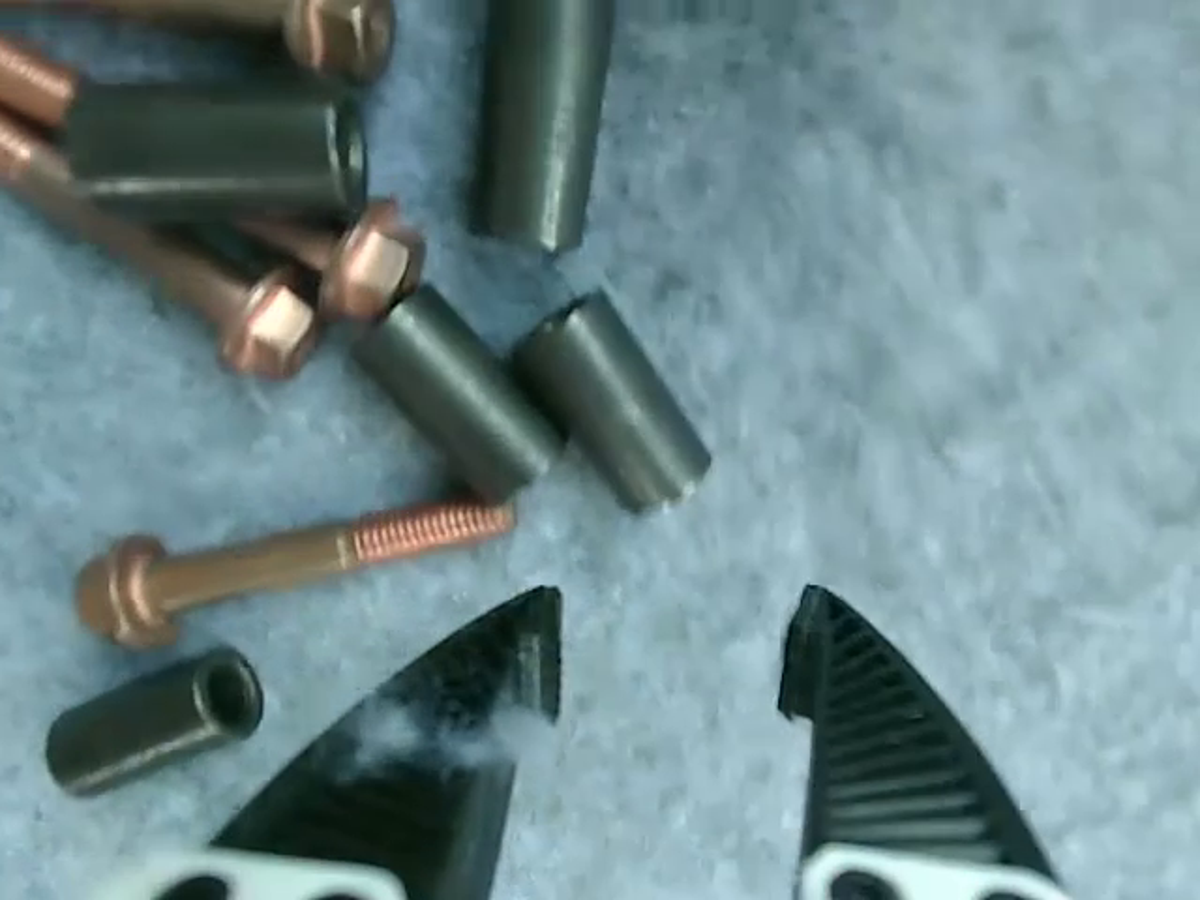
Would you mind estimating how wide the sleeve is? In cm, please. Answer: about 1.7 centimetres
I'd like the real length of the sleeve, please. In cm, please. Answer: about 3.5 centimetres
